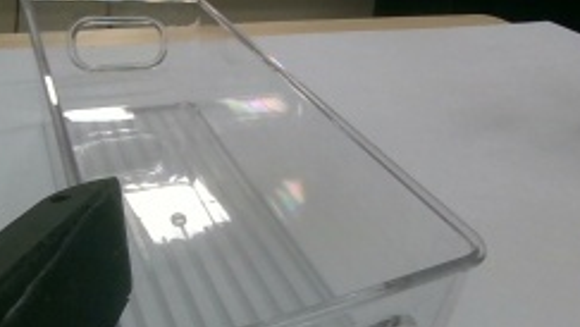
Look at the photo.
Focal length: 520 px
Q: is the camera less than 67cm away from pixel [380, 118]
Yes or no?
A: yes
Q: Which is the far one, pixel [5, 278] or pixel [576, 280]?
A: pixel [576, 280]
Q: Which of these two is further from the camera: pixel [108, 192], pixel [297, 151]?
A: pixel [297, 151]
